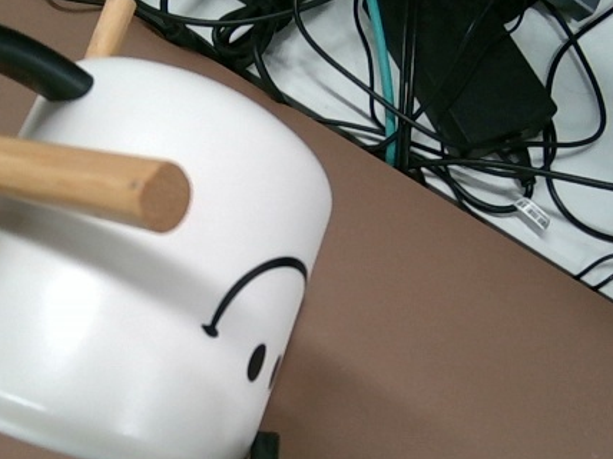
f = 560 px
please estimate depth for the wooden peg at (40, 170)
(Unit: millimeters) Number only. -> 72
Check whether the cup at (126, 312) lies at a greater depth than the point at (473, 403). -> No
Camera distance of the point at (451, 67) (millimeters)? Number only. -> 448
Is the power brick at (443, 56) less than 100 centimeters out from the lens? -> Yes
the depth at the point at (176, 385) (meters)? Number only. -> 0.106
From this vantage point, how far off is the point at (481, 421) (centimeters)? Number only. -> 39.3
